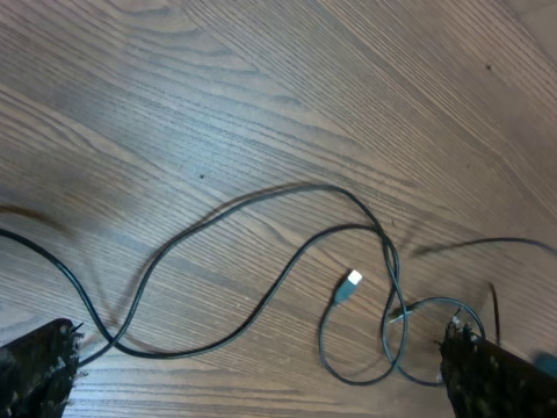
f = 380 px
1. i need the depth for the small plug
Approx. 44.3 centimeters
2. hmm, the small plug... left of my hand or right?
Right
